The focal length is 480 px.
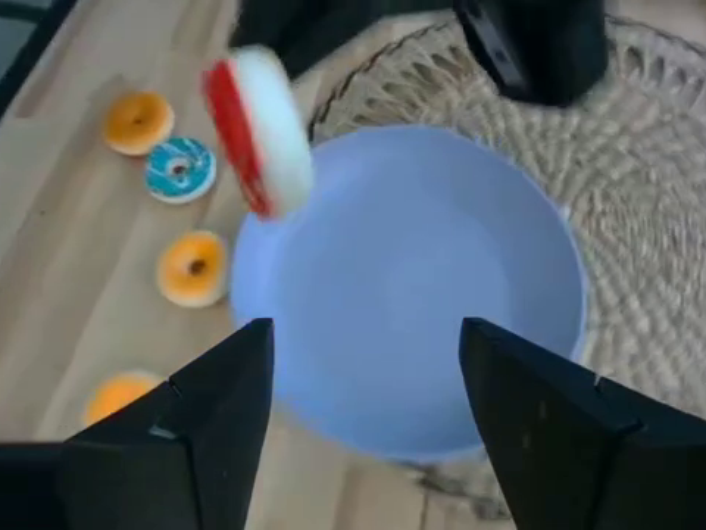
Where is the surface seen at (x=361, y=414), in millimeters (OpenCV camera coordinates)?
(4, 78, 251)

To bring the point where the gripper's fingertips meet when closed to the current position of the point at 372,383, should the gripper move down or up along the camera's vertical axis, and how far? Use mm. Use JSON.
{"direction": "down", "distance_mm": 47}

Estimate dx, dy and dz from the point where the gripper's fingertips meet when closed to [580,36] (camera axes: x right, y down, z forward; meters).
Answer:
(0.069, -0.093, 0.049)

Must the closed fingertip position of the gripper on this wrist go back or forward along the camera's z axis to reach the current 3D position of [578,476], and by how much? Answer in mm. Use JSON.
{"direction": "back", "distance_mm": 43}

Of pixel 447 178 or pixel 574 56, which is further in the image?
pixel 447 178

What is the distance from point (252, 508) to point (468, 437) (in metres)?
0.12

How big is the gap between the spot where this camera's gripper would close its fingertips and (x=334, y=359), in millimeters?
167

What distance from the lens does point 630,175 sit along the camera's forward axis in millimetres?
330

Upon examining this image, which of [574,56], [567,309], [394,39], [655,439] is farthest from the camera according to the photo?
[394,39]

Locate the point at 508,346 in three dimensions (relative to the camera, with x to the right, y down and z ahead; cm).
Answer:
(2.8, 1.5, 8.9)

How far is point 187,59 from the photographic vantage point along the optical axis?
14.81 inches

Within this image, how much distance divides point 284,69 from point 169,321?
0.21 metres

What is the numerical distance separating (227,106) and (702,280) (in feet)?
1.01

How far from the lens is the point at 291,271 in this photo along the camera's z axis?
0.30 meters

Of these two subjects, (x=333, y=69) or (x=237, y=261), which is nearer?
(x=237, y=261)

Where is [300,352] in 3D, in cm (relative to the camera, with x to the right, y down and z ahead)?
(-3.0, 5.0, 27.3)

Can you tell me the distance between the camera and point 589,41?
16.1 centimetres

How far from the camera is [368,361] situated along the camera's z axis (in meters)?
0.27

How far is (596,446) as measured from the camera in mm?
63

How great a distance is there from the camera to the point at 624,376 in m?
0.28

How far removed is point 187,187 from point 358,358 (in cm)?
16.1

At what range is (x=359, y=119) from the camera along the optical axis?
1.152 feet

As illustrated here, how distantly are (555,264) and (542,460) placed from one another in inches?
8.86

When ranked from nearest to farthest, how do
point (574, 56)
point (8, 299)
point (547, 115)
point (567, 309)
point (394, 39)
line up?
1. point (574, 56)
2. point (567, 309)
3. point (8, 299)
4. point (547, 115)
5. point (394, 39)

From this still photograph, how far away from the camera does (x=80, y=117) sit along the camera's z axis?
354 mm

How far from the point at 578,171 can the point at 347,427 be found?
0.23 m

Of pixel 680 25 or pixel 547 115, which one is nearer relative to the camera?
pixel 547 115
